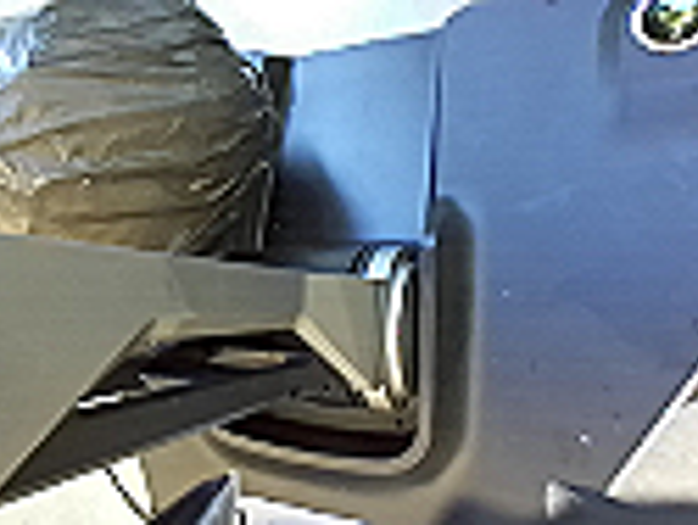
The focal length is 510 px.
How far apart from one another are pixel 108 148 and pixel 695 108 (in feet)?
1.348

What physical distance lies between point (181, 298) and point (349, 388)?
186 millimetres

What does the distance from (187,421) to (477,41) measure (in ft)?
1.283

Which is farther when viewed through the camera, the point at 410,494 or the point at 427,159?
the point at 427,159

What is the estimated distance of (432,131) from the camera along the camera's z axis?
0.449 m

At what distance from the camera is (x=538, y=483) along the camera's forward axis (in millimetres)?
363

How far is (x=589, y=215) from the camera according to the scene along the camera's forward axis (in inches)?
15.03

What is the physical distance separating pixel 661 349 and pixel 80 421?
14.00 inches

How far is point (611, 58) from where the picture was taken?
0.400 metres

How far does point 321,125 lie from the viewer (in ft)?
1.715

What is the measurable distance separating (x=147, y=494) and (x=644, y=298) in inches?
20.13

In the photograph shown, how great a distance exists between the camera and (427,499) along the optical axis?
38.1 cm

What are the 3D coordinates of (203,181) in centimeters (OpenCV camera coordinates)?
(-10.8, -6.0, 37.1)

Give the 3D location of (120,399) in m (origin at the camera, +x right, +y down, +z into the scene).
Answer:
(-0.088, 0.053, 0.190)

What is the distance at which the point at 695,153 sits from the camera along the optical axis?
37.1 cm

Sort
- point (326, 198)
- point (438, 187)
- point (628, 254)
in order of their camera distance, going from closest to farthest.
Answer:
point (628, 254) → point (438, 187) → point (326, 198)

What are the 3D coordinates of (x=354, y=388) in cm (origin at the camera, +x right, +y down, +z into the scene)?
(0.3, 8.7, 34.9)

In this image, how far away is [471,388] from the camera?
1.251ft

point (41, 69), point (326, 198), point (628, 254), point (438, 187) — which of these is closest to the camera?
point (41, 69)

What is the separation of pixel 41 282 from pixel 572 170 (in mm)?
368

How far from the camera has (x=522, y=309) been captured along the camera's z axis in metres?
0.383

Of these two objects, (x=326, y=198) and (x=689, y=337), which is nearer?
(x=689, y=337)
